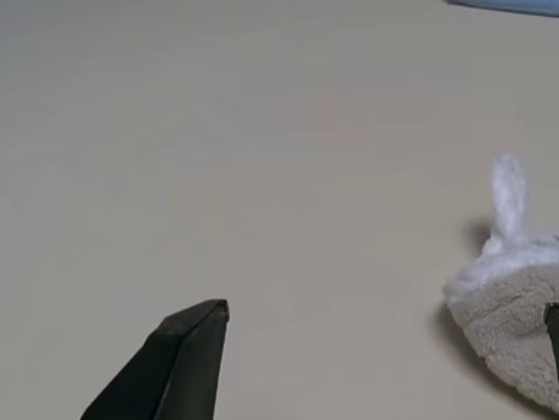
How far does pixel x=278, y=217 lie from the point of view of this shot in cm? 30.0
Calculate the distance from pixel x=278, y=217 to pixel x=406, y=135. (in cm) 10.2
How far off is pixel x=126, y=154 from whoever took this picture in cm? 38.4
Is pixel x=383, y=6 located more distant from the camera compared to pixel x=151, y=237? Yep.
